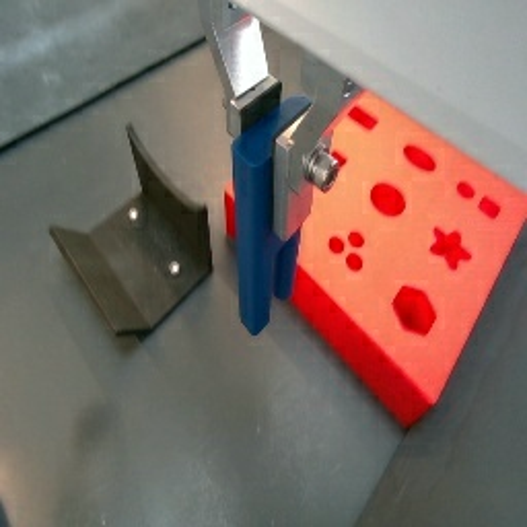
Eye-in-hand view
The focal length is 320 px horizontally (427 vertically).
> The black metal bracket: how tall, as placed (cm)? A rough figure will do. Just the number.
6
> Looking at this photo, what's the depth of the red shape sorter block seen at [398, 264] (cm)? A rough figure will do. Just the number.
29
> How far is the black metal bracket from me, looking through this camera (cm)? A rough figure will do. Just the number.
33
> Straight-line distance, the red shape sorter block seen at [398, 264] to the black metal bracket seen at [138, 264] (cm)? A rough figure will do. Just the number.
25
